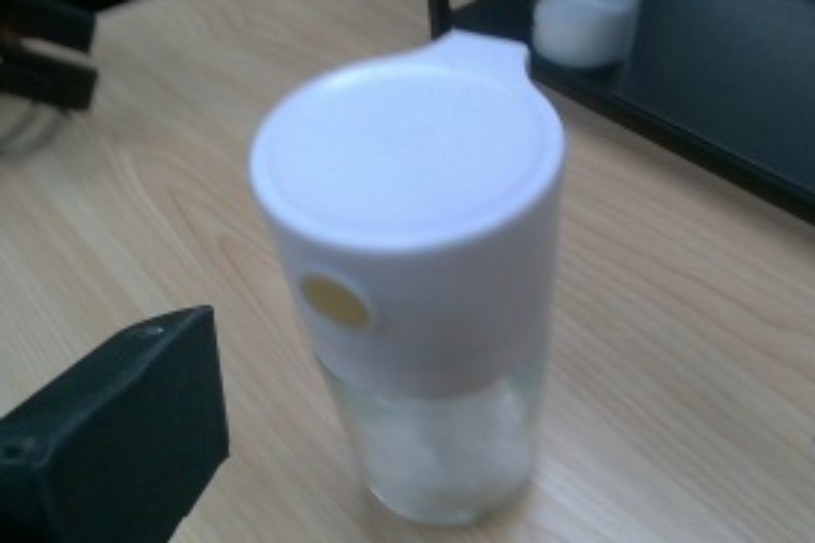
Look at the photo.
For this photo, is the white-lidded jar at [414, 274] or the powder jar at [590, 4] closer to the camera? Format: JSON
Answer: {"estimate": "white-lidded jar"}
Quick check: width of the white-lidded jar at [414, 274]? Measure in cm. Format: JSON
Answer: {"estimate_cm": 5.3}
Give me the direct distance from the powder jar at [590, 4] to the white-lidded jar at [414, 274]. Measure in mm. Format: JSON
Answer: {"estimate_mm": 272}
